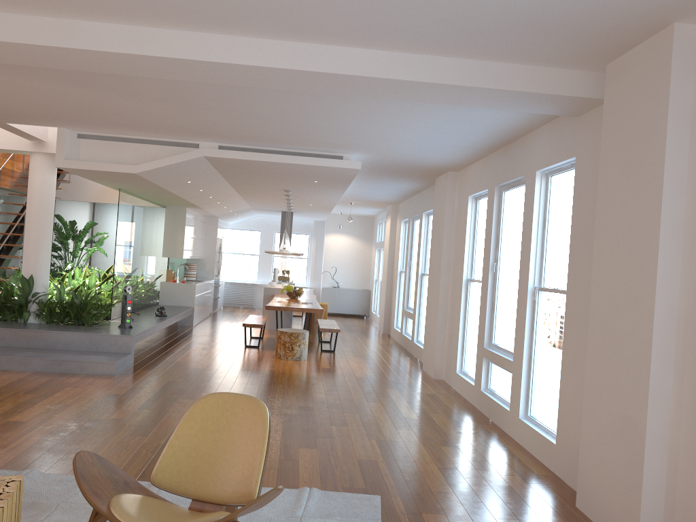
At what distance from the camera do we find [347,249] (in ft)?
53.8

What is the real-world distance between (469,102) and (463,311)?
11.4 feet

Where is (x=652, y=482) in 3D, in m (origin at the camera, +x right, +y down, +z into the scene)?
(1.58, 1.15, 3.12)

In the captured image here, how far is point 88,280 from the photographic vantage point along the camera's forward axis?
359 inches

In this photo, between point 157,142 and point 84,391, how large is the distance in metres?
2.88

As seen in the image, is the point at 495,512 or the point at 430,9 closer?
the point at 430,9

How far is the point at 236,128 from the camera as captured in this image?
607cm

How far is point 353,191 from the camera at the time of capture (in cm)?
1075

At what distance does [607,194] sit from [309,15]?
6.79 feet

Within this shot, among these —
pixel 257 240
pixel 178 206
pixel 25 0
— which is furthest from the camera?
pixel 257 240

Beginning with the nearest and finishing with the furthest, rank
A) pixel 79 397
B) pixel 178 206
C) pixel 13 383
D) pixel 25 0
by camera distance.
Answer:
pixel 25 0
pixel 79 397
pixel 13 383
pixel 178 206

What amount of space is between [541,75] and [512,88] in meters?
0.21

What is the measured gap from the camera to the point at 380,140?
6170 mm

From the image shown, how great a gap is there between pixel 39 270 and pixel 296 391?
3.90 m

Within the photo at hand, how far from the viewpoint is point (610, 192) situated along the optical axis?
366 centimetres

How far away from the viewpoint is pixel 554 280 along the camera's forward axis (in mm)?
4936

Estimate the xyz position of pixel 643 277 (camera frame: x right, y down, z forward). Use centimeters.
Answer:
(159, 9, 325)

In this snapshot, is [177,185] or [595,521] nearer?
[595,521]

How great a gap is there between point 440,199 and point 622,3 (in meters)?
5.24

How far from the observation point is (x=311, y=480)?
3940mm

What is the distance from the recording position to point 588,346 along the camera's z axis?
3795mm

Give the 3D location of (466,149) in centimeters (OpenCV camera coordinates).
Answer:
(125, -117, 635)

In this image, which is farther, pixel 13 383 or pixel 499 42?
pixel 13 383
